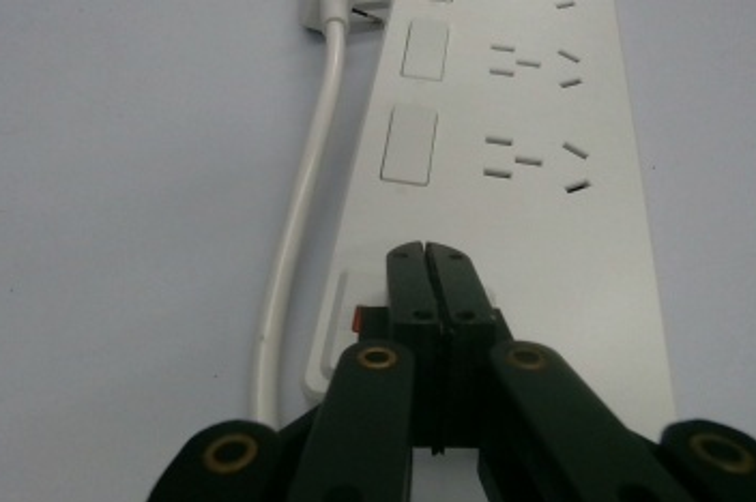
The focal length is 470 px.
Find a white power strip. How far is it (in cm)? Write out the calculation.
Pixel: (497, 174)
Opposite edges: (351, 186), (645, 220)
Apparent size = sqrt((645 - 351)^2 + (220 - 186)^2) = 296 px
Real size ≈ 8.4 cm
Depth = focal length * real size / apparent size = 470 * 8.4 / 296 = 13.3 cm
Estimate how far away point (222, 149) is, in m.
0.169
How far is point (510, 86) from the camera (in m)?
0.155
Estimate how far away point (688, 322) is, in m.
0.142
